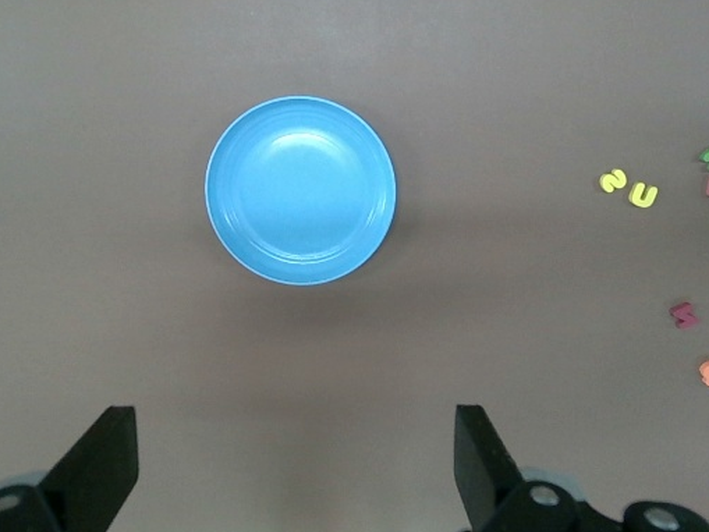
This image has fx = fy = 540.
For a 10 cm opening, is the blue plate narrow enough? no
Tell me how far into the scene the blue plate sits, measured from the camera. 57.1 cm
